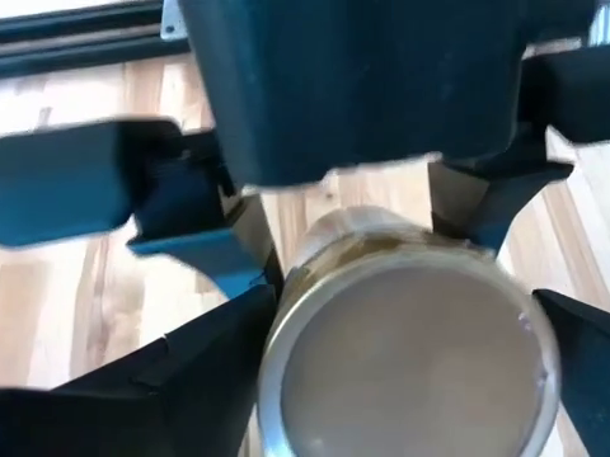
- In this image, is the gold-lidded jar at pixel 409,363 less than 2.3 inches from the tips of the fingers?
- Yes
